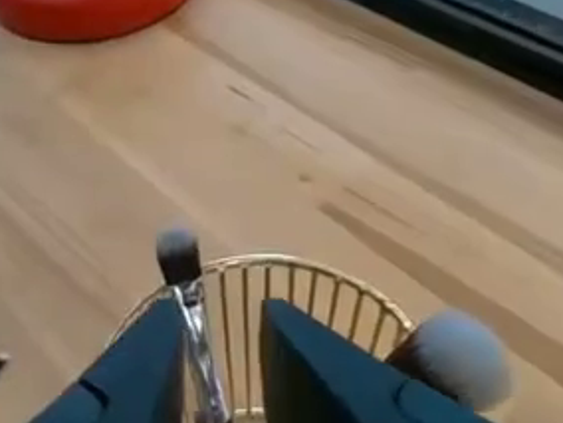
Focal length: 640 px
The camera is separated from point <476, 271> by 287 mm.
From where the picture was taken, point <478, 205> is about 310 mm away.
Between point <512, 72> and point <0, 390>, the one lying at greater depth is point <512, 72>.
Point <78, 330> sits 259 mm from the camera.
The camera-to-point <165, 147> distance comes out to 328 mm.
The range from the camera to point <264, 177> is 317 mm.
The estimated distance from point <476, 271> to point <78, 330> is 169 mm.
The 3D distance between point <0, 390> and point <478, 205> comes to 223 mm.
